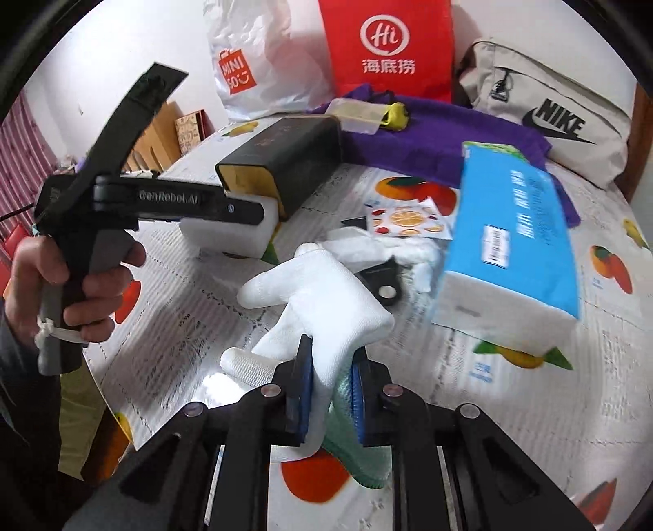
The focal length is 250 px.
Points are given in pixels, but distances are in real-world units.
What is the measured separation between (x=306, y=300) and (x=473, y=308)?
8.9 centimetres

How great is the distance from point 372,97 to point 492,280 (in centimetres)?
41.0

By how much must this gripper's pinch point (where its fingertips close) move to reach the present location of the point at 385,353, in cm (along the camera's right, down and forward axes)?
(3.1, 0.9, 1.6)

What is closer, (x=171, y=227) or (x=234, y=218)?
(x=234, y=218)

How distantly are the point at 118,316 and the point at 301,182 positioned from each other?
241 mm

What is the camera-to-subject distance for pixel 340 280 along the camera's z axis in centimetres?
11.5

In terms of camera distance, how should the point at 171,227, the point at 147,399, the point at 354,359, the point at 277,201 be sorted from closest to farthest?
the point at 354,359 < the point at 147,399 < the point at 277,201 < the point at 171,227

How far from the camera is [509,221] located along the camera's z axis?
118 mm

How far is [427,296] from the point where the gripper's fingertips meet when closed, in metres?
0.08

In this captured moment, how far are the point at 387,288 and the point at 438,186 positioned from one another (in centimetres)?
14.3

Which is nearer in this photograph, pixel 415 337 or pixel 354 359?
pixel 354 359

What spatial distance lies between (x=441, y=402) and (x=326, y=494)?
0.08 m

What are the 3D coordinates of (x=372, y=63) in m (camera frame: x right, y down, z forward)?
(0.073, -0.387, 0.327)

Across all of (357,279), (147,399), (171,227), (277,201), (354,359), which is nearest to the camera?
(354,359)

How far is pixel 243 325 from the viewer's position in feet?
0.56

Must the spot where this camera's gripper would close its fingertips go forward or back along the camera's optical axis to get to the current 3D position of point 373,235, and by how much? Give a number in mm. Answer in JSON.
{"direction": "forward", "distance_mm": 57}

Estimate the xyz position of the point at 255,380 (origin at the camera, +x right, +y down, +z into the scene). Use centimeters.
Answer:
(-3.8, 5.2, 11.5)

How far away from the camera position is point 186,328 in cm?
17.6

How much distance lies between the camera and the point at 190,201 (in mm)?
124

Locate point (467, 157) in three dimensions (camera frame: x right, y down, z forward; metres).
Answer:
(0.112, -0.099, 0.169)

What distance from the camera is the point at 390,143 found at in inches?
9.13

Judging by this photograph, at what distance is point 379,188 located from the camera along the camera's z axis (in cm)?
24.2

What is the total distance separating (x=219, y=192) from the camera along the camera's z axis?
0.14 meters

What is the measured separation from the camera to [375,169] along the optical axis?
0.865 ft

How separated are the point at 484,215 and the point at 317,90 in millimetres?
452

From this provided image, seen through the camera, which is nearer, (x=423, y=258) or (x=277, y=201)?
(x=423, y=258)

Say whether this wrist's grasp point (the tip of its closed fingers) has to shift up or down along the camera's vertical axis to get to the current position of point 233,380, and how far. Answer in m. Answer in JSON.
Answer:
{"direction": "down", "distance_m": 0.020}
